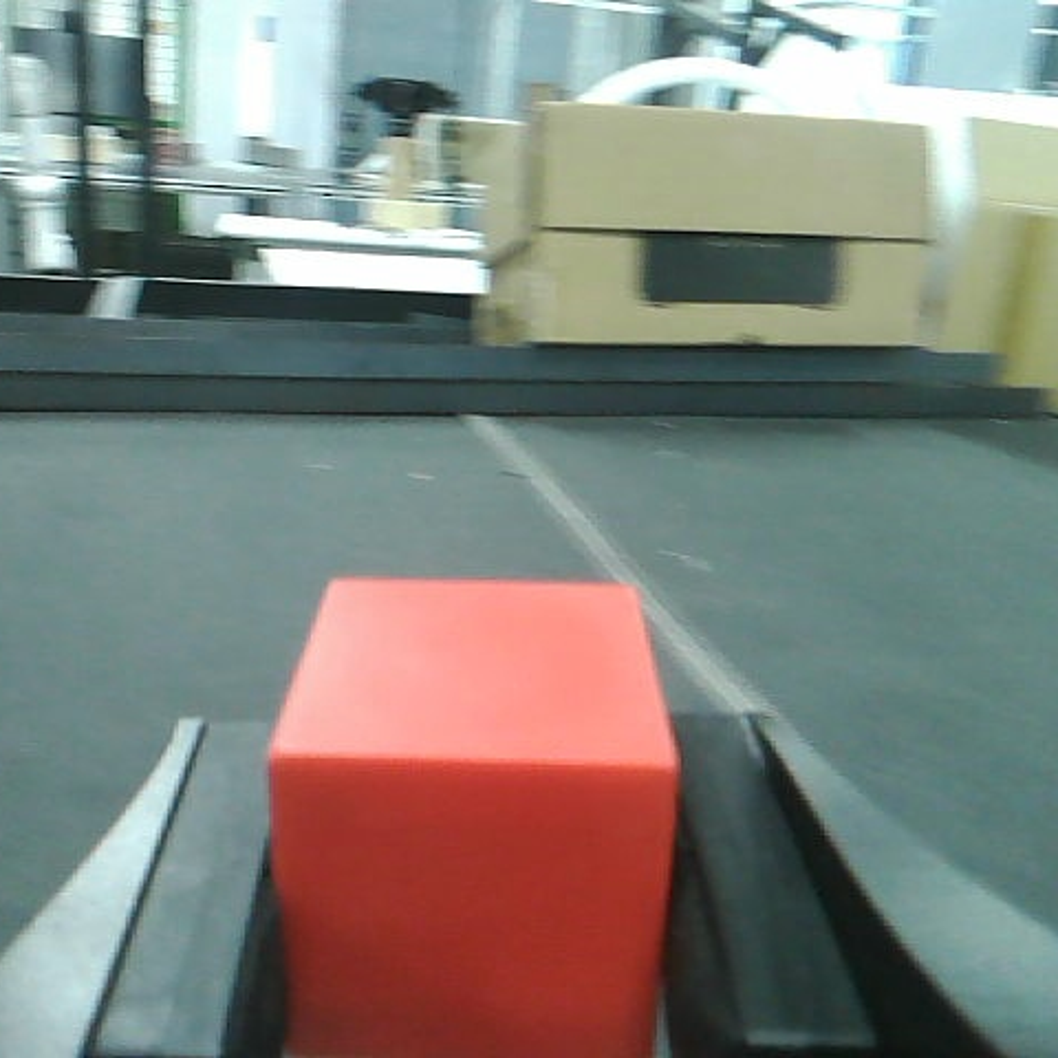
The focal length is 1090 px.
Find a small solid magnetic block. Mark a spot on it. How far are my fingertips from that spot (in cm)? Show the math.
Where the fingertips would meet: at (464, 762), depth ≈ 12.0 cm
Small solid magnetic block: at (472, 754), depth ≈ 9.0 cm
Forward = object depth - fingertip depth = 9.0 - 12.0 = -3.0 cm
Right of the fingertips ≈ 0.1 cm
Down from the fingertips ≈ -0.8 cm
Distance = √(forward² + right² + down²) = √((-3.0)² + 0.1² + (-0.8)²) = 3.1 cm
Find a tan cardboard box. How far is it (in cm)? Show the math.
Pixel: (644, 225)
Edge pixels: (488, 223), (927, 226)
Apparent span = √((927 - 488)² + (226 - 223)²) = 439 px
Actual span ≈ 48.3 cm
Depth = focal length · actual span / apparent span = 1090 · 48.3 / 439 = 119.9 cm
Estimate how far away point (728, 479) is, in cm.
105.1
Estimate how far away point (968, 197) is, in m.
1.249
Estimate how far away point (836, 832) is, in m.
0.089
